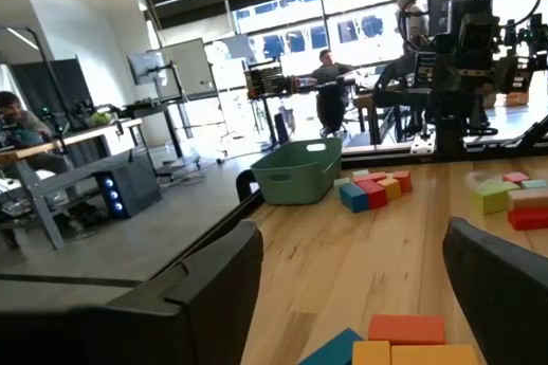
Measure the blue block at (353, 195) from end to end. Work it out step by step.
Real size ≈ 5.0 cm
Endpoints: (352, 184), (355, 212)
Size in the image = √((355 − 352)² + (212 − 184)²) = 28 px
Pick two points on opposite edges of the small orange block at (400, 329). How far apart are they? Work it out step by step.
Real size ≈ 6.0 cm
Endpoints: (369, 329), (443, 330)
Size in the image = √((443 − 369)² + (330 − 329)²) = 74 px
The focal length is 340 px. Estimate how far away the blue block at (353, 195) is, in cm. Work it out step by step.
Distance = focal length × real size ÷ size in the image = 340 × 5.0 ÷ 28 = 60.7 cm
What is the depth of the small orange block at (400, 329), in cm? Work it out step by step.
Distance = focal length × real size ÷ size in the image = 340 × 6.0 ÷ 74 = 27.6 cm
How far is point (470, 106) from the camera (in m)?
0.66
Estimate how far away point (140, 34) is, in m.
4.55
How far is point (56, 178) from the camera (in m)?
2.93
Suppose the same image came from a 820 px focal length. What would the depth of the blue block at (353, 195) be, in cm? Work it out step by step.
Distance = focal length × real size ÷ size in the image = 820 × 5.0 ÷ 28 = 146.4 cm
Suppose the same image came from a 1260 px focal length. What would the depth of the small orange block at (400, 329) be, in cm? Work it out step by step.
Distance = focal length × real size ÷ size in the image = 1260 × 6.0 ÷ 74 = 102.2 cm
